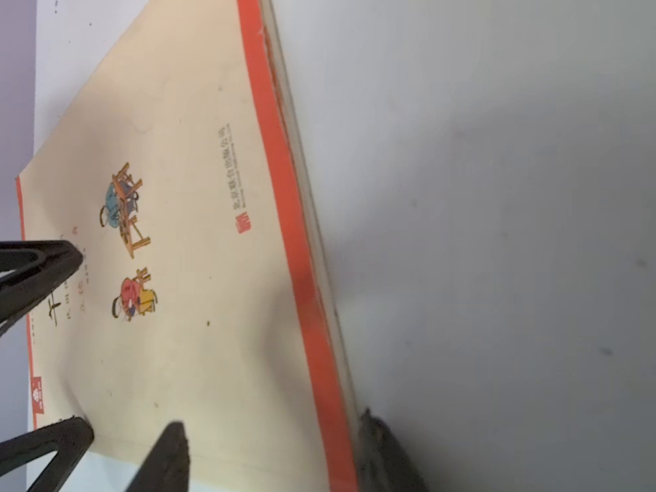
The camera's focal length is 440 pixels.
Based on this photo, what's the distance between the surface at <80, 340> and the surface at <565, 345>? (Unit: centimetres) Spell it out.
Twenty-two centimetres.

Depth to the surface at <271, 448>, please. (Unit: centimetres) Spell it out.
Thirteen centimetres.

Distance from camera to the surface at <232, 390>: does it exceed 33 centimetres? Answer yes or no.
No.

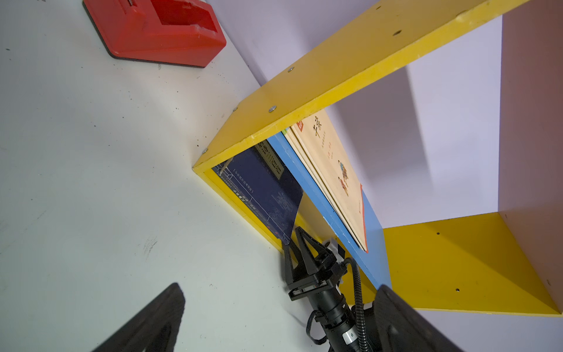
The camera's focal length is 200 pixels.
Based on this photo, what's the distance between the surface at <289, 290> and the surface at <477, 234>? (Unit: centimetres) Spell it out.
Forty-five centimetres.

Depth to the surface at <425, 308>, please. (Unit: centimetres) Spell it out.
Forty-three centimetres.

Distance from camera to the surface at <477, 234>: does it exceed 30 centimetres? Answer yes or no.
Yes.

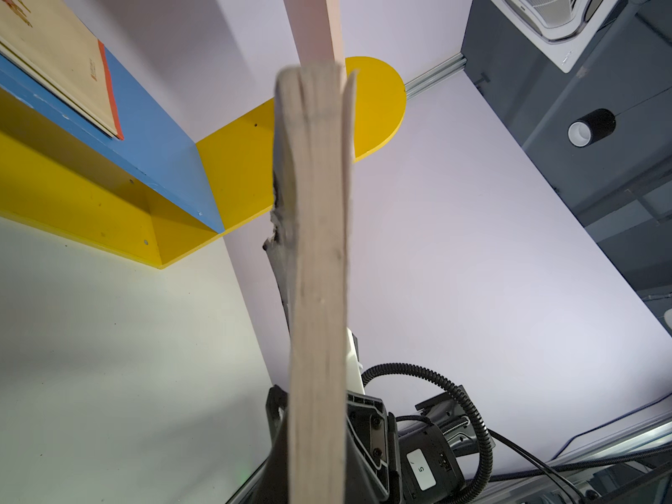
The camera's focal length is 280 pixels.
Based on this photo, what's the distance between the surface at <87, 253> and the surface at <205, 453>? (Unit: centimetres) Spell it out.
Thirty-three centimetres.

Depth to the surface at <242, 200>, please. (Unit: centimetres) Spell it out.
Fifty centimetres.

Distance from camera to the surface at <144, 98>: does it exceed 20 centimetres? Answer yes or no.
Yes.

